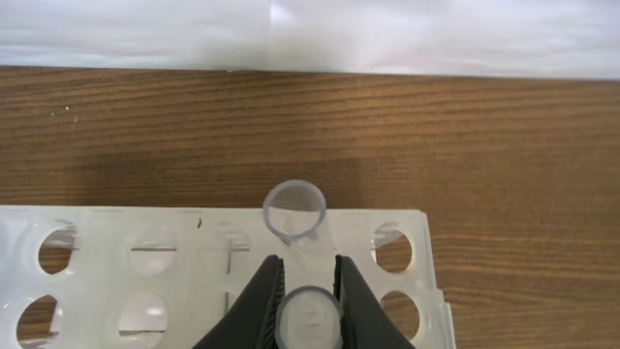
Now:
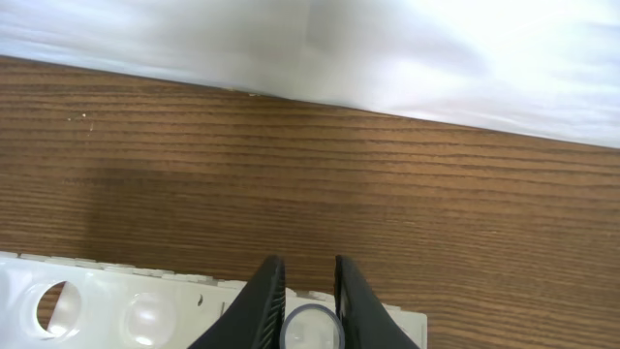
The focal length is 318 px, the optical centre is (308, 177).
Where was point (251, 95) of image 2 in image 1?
[229, 71]
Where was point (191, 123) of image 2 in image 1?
[173, 104]
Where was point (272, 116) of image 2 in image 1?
[252, 88]
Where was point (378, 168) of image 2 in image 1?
[362, 123]
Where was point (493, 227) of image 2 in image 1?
[483, 165]
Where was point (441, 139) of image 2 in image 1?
[419, 90]
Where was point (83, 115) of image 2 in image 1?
[66, 109]
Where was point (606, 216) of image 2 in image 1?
[591, 142]
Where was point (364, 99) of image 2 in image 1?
[340, 61]
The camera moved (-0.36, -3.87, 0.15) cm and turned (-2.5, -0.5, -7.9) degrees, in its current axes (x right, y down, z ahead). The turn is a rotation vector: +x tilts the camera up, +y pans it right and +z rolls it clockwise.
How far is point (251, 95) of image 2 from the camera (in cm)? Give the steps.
In image 1: (229, 71)
Lens distortion: small
Without the rotation = (229, 71) rotated by (2.5, 0.5, 7.9) degrees = (247, 46)
Parallax in y = 46 - 95 = -49 px
Pixels from centre = 46 - 177 = -131 px
Depth = (focal length * move down - pixels from centre * move ahead) / parallax = (318 * (-3.87) - (-131) * 0.15) / (-49) = (-1230.66 - (-19.65)) / (-49) = -1211.01 / (-49) = 24.7 cm
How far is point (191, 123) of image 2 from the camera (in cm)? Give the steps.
In image 1: (173, 104)
Lens distortion: small
Without the rotation = (173, 104) rotated by (2.5, 0.5, 7.9) degrees = (187, 72)
Parallax in y = 72 - 123 = -51 px
Pixels from centre = 72 - 177 = -105 px
Depth = (focal length * move down - pixels from centre * move ahead) / parallax = (318 * (-3.87) - (-105) * 0.15) / (-51) = (-1230.66 - (-15.75)) / (-51) = -1214.91 / (-51) = 23.8 cm
